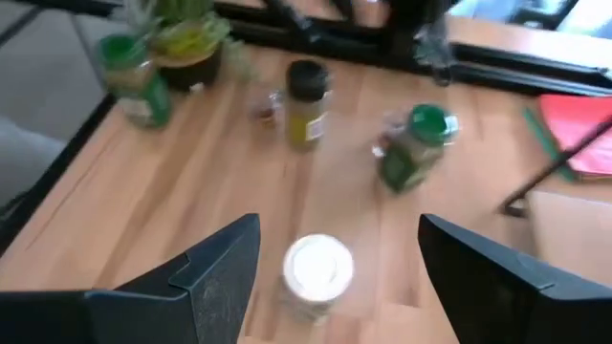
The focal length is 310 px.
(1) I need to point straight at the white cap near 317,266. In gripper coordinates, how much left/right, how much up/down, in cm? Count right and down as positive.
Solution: -0.7, 7.3
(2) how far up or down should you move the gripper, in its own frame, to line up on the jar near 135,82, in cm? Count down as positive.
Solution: -3.2
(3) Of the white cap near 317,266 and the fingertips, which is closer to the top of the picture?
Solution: The fingertips.
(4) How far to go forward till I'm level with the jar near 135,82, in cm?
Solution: 23.7
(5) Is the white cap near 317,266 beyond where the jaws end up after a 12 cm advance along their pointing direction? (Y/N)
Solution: N.
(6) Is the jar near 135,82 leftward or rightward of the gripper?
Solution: left
